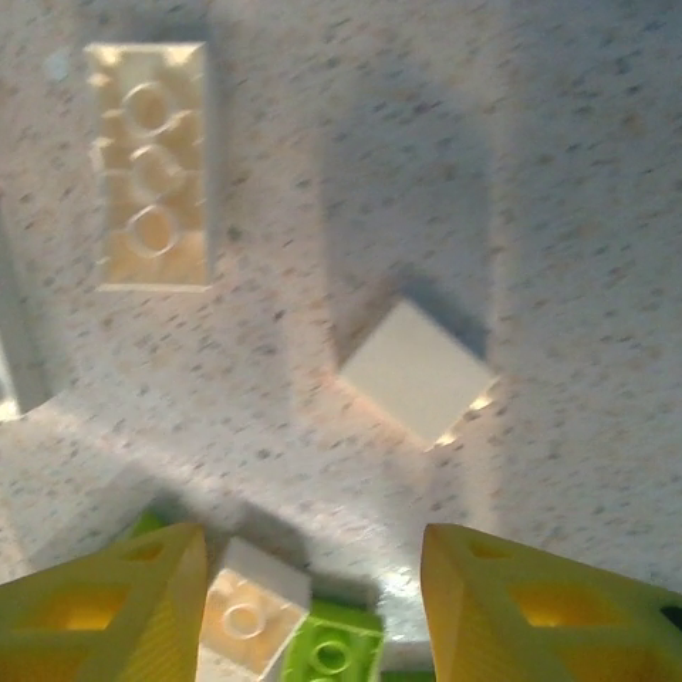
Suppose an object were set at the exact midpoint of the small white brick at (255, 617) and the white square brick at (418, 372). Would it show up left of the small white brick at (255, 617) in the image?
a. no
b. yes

a. no

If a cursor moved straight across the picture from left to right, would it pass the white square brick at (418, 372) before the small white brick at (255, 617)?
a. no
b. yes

a. no

